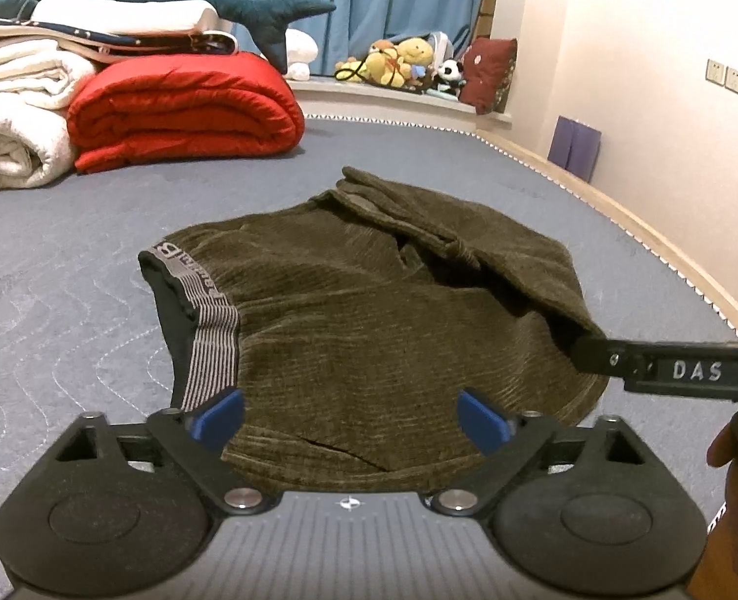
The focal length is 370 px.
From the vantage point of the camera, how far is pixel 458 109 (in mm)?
1336

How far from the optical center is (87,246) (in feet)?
1.331

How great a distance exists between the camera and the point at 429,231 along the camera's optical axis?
43.5 centimetres

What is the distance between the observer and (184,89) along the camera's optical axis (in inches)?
23.60

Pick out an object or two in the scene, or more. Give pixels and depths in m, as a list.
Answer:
- striped elastic waistband [211,348]: 0.279 m

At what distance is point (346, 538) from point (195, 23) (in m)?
0.941

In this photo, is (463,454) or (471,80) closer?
(463,454)

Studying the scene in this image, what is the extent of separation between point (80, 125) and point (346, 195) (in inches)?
25.56

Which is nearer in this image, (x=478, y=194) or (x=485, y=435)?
(x=485, y=435)

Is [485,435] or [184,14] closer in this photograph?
[485,435]

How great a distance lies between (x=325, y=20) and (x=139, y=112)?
52.74 inches

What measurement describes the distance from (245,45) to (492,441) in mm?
1107

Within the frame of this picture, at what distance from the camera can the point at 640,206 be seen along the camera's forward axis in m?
1.042

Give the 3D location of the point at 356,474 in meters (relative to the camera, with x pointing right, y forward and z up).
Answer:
(-0.008, 0.225, -0.116)

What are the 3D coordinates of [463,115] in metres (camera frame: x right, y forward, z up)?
(0.398, 1.365, 0.767)

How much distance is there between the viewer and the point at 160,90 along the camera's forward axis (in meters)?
0.583

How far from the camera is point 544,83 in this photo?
130.1cm

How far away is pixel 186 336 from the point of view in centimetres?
28.9
